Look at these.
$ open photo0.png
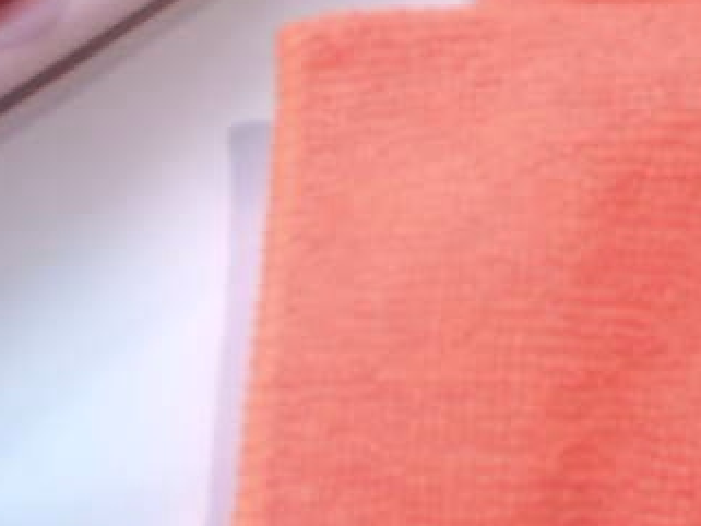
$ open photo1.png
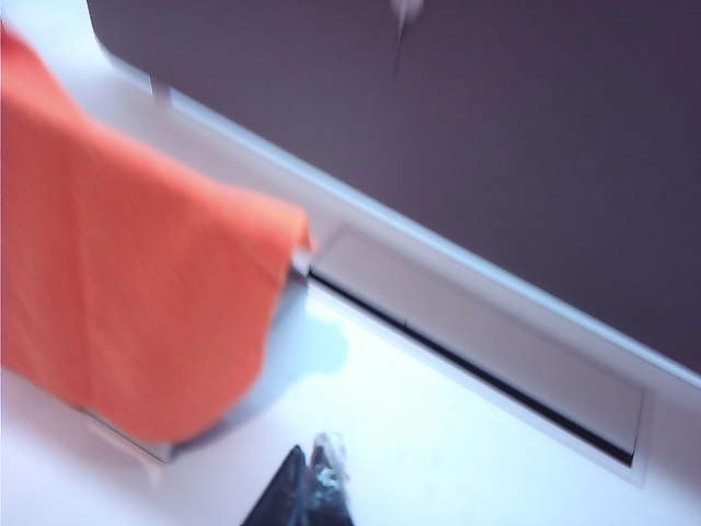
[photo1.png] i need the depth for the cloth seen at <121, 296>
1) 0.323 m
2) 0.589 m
1)
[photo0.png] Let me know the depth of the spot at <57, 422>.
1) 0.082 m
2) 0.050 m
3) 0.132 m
3)
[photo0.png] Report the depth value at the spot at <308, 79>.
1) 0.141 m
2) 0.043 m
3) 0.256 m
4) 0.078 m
1)
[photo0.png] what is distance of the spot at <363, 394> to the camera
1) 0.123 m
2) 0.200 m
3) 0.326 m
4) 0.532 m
1)
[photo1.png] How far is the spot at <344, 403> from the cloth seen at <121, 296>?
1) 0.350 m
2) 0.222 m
2)
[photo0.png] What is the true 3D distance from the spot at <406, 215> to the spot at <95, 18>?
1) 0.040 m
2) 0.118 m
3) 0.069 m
3)
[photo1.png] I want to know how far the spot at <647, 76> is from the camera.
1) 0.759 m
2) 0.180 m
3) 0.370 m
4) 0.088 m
3)
